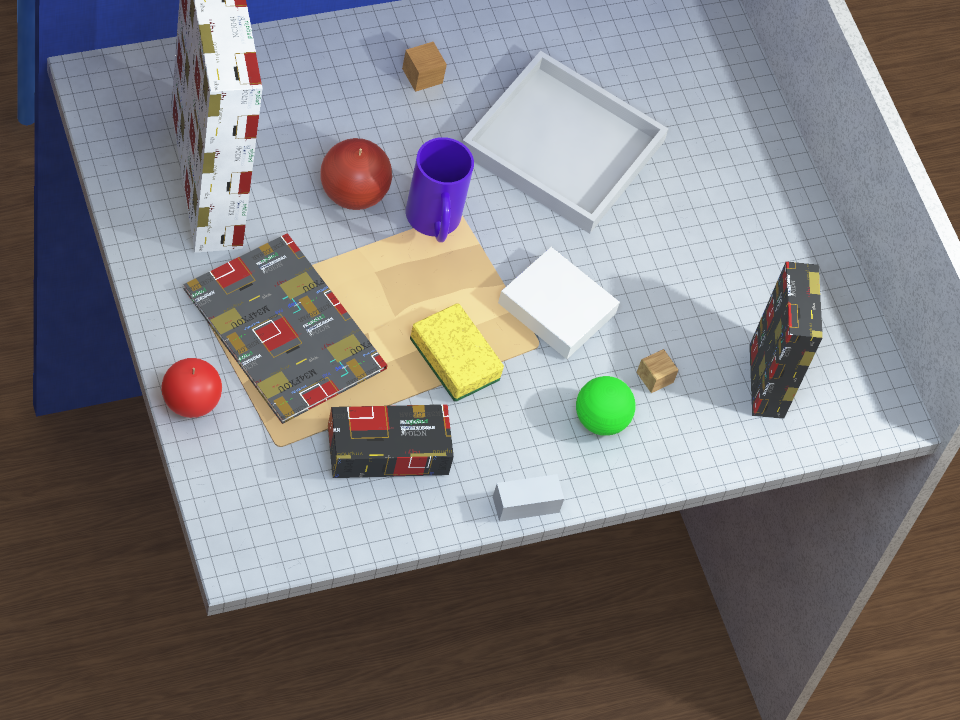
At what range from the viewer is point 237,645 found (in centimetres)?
373.6

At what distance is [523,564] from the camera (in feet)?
12.691

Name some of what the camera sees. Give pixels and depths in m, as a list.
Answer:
- ball (605,405): 2.957 m
- box (216,118): 2.843 m

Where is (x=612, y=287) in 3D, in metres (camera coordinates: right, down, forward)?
(0.154, -0.084, 3.116)

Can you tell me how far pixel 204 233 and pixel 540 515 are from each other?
0.498 metres

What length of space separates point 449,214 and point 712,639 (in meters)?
1.061

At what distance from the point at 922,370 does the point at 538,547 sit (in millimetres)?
947

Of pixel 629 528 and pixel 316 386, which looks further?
pixel 629 528

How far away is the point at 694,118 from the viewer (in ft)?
10.708

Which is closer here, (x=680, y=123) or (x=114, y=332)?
(x=680, y=123)

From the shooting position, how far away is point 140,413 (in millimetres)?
3907

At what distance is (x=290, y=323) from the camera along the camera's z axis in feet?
9.881

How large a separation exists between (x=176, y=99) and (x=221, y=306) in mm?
262

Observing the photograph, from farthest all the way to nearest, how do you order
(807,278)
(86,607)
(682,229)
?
(86,607) > (682,229) > (807,278)

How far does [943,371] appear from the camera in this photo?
119.26 inches

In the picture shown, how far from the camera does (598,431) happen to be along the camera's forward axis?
2.975m

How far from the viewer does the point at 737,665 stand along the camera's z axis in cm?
383.3

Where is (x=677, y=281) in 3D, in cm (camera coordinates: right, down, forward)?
(23.1, -9.2, 313.4)
